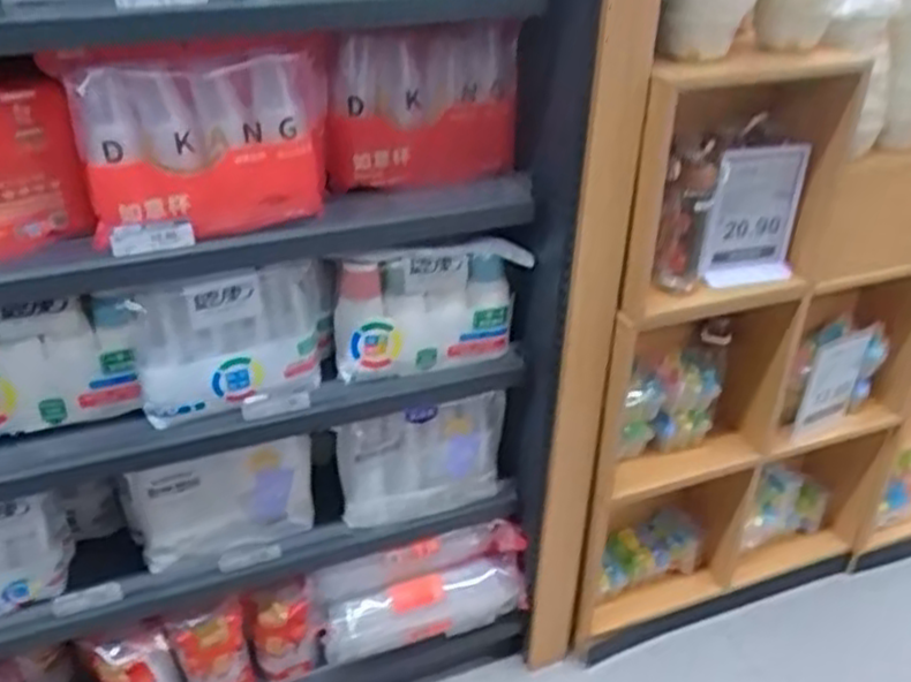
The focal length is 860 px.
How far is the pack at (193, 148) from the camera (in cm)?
115.1
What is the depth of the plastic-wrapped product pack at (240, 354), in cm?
129.7
